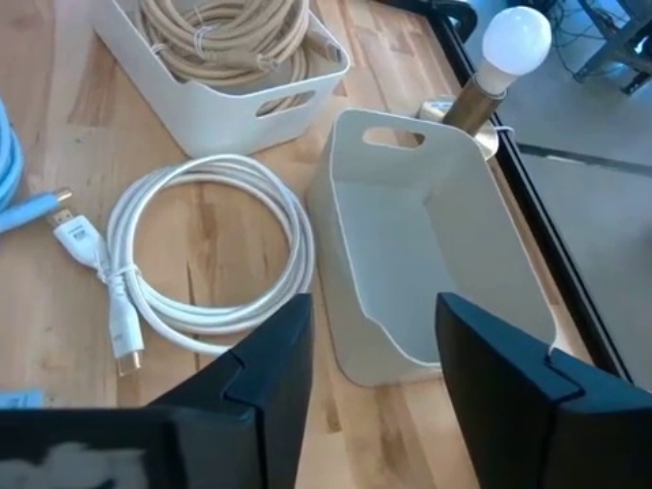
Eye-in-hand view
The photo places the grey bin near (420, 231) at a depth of 40.5 centimeters.
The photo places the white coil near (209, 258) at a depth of 31.3 centimeters.
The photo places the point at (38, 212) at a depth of 26.8 centimeters.
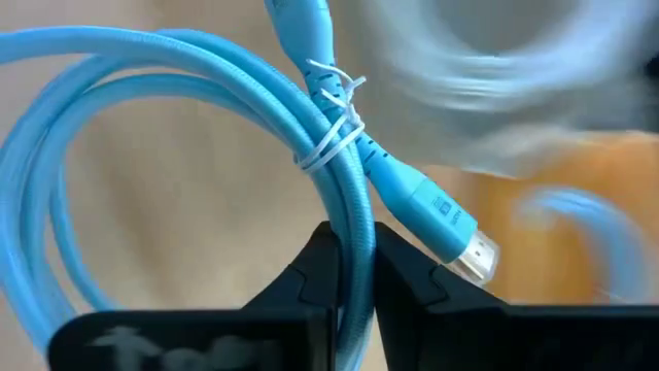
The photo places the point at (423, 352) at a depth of 6.6 centimeters.
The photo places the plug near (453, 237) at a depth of 8.9 centimeters.
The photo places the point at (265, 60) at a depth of 18.8 centimeters.
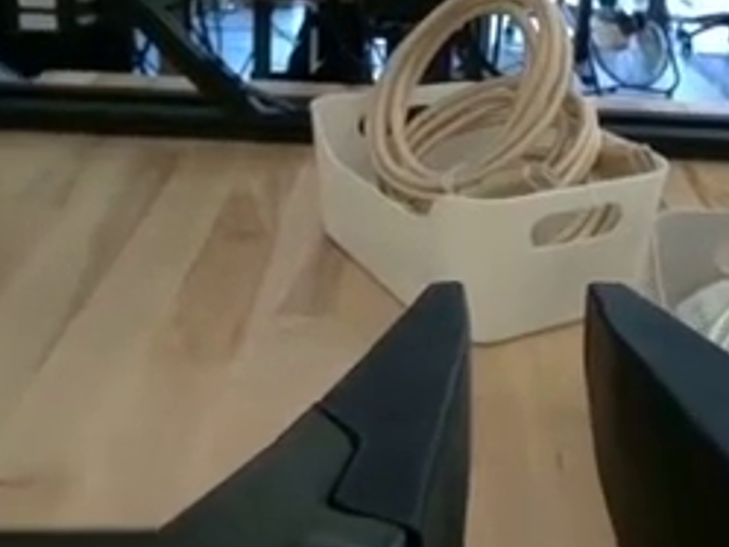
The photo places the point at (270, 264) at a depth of 55.7 centimeters.
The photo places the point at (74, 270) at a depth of 54.4 centimeters.
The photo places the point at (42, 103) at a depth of 77.2 centimeters.
